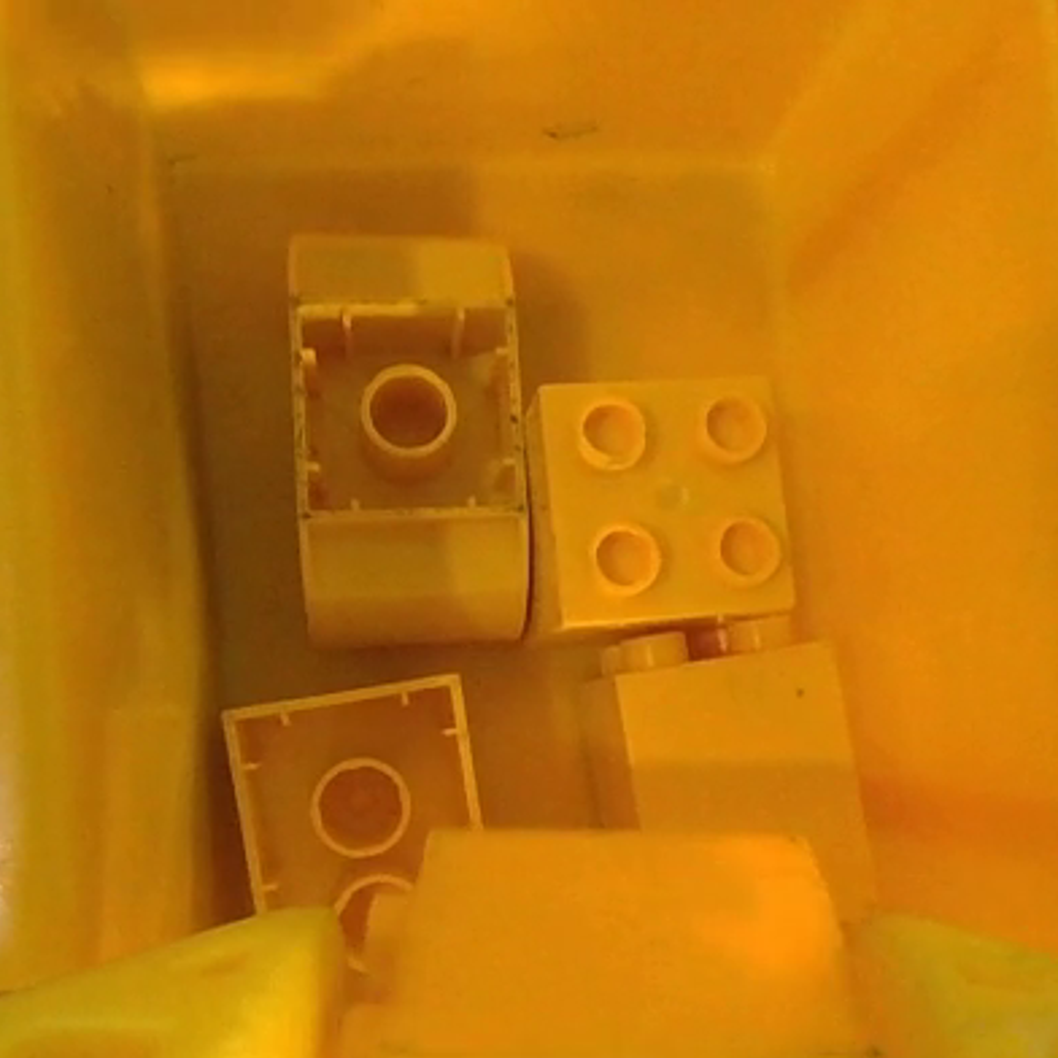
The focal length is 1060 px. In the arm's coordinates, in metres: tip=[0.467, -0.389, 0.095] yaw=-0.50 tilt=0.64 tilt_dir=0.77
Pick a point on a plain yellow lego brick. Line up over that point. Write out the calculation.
Plain yellow lego brick: pixel (624, 943)
Going straight down, the gripper lands at: (603, 969)
Error right in the image ≈ 0.000 m
Error up in the image ≈ 0.004 m
Image right, in the arm's axes = (cos(yaw), sin(yaw)) = (cos(-0.50), sin(-0.50)) = (0.878, -0.479)
Image up, in the arm's axes = (-sin(yaw), cos(yaw)) = (0.479, 0.878)
Move = error right · image right + error up · image up = 0.000 · (0.878, -0.479) + 0.004 · (0.479, 0.878) = (0.002, 0.004) m
New position = tip + move = (0.467, -0.389) + (0.002, 0.004) = (0.469, -0.385) m
Distance to move = √(0.002² + 0.004²) = 0.004 m
Lined up already (within 0.02 m)? 0.004 < 0.02, so yes
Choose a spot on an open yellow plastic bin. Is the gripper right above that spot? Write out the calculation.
Open yellow plastic bin: pixel (989, 538)
Going straight down, the gripper lands at: (603, 969)
Error right in the image ≈ 0.054 m
Error up in the image ≈ 0.047 m
Image right, in the arm's axes = (cos(yaw), sin(yaw)) = (cos(-0.50), sin(-0.50)) = (0.878, -0.479)
Image up, in the arm's axes = (-sin(yaw), cos(yaw)) = (0.479, 0.878)
Move = error right · image right + error up · image up = 0.054 · (0.878, -0.479) + 0.047 · (0.479, 0.878) = (0.070, 0.015) m
New position = tip + move = (0.467, -0.389) + (0.070, 0.015) = (0.537, -0.374) m
Distance to move = √(0.070² + 0.015²) = 0.072 m
Lined up (within 0.02 m)? 0.072 ≥ 0.02, so no
